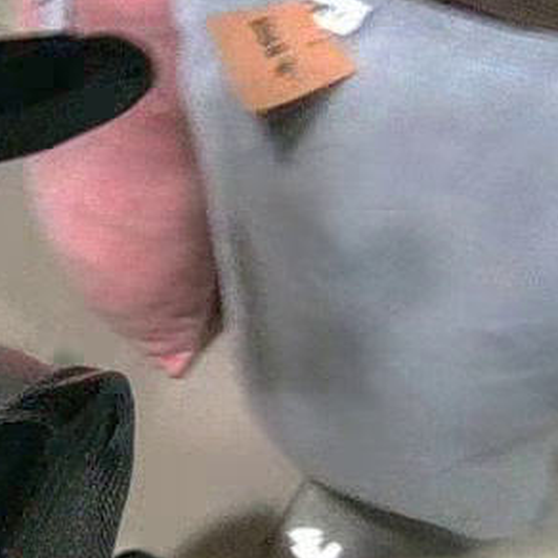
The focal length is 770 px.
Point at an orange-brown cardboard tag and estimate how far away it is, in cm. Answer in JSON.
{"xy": [279, 58], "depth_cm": 30.4}
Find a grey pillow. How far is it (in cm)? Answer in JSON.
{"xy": [457, 239], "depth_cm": 29.8}
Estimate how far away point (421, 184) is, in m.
0.299
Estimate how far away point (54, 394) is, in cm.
8.8
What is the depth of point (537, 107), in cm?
28.2
